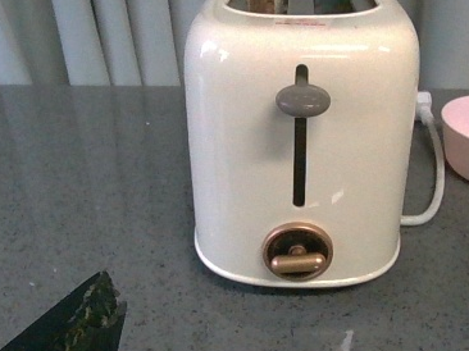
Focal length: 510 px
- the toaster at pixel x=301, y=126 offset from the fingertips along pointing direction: 15cm.
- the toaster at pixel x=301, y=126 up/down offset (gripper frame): 4cm down.
